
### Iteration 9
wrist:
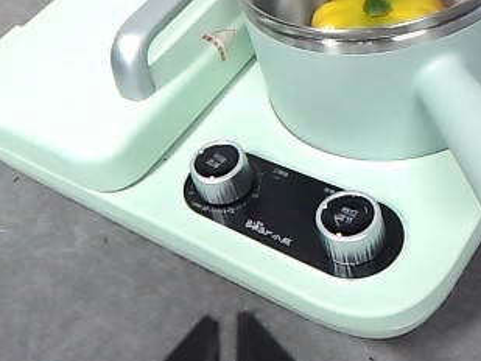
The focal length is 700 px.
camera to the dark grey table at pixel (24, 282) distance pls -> ~46.9 centimeters
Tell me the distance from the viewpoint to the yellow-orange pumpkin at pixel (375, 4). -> ~39.4 centimeters
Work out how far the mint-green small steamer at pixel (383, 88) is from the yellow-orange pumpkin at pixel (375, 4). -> ~6.9 centimeters
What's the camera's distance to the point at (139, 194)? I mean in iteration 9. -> ~41.9 centimeters

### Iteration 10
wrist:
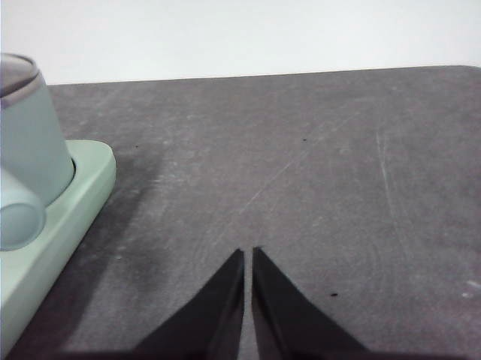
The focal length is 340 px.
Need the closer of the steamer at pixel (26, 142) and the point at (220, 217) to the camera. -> the steamer at pixel (26, 142)
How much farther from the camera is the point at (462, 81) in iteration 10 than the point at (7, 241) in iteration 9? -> 10.2 centimeters
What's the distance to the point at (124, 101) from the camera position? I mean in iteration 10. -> ~60.1 centimeters
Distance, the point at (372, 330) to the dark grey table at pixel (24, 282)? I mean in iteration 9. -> ~24.3 centimeters
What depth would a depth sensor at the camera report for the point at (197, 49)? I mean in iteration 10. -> ~66.6 centimeters
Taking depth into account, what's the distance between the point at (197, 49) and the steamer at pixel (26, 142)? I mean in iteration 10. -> ~48.9 centimeters
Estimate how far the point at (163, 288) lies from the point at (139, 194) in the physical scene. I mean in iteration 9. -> ~6.3 centimeters
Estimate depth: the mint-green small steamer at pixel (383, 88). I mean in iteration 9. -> ~35.1 centimeters
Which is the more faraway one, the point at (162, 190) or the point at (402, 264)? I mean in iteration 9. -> the point at (162, 190)
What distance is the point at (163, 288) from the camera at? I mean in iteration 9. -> ~43.8 centimeters
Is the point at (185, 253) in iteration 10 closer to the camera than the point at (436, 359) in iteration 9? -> yes
